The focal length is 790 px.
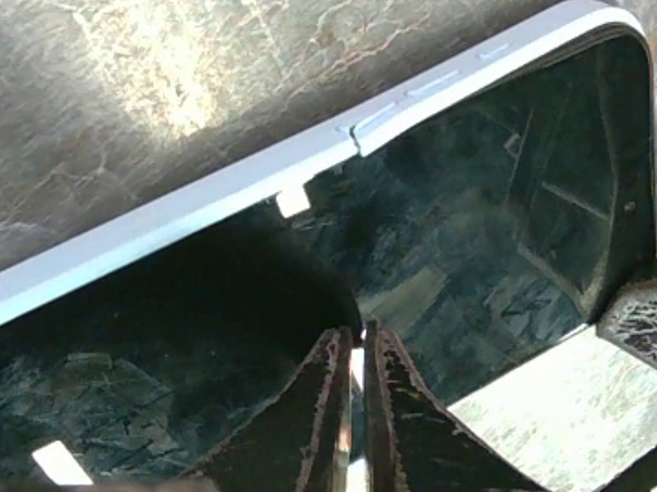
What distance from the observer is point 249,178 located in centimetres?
13.4

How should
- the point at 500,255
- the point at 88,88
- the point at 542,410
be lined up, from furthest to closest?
the point at 542,410
the point at 500,255
the point at 88,88

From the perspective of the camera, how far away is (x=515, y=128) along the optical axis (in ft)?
0.50

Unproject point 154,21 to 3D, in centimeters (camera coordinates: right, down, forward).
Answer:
(-2.6, -3.4, 12.2)

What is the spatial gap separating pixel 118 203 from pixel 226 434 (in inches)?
2.01

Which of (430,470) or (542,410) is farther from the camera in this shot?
(542,410)

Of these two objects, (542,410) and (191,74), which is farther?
(542,410)

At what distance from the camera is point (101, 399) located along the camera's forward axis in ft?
0.45

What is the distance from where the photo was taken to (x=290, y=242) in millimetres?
141

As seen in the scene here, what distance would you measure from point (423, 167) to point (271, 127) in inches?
1.16

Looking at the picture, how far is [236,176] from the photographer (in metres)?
0.14

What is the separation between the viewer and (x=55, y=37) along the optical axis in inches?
4.57

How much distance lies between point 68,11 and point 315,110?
0.05m

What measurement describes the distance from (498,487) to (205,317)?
0.07 metres

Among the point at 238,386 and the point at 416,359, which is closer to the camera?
the point at 238,386

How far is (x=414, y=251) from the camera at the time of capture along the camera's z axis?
156mm

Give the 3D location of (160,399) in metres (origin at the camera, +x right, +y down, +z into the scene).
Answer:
(-0.030, 0.027, 0.143)

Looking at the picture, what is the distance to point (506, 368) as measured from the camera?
19.0cm

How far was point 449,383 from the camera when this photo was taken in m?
0.18

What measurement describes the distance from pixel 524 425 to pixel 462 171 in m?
0.10

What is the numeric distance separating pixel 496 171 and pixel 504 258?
2.2 centimetres

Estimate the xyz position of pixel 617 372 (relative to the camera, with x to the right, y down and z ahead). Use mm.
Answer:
(87, 38, 233)

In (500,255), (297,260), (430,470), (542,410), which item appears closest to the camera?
(430,470)
